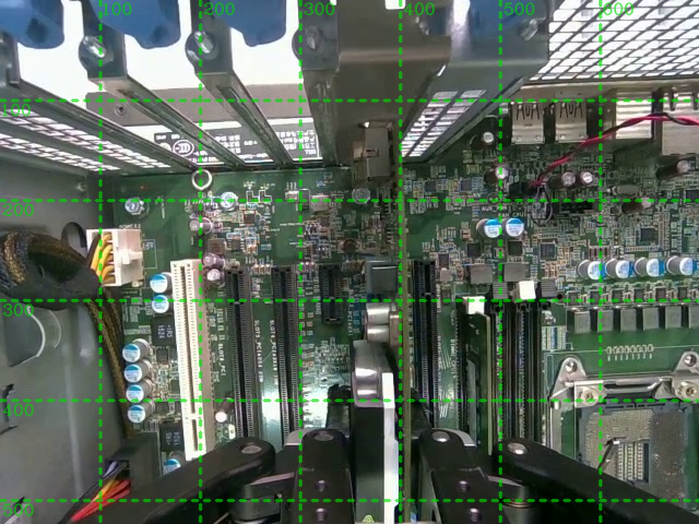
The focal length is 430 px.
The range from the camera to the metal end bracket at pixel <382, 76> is 9 centimeters.
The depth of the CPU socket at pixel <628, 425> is 20 centimeters.
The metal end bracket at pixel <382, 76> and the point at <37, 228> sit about 14 centimeters from each other.
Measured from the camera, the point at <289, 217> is 19 centimeters away.
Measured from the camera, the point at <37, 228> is 15 centimeters away.
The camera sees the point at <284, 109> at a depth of 11 centimeters.
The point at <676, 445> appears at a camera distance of 20 centimeters.
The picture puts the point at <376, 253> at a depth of 19 centimeters.
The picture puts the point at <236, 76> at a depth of 9 centimeters.
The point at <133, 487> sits 17 centimeters from the camera.
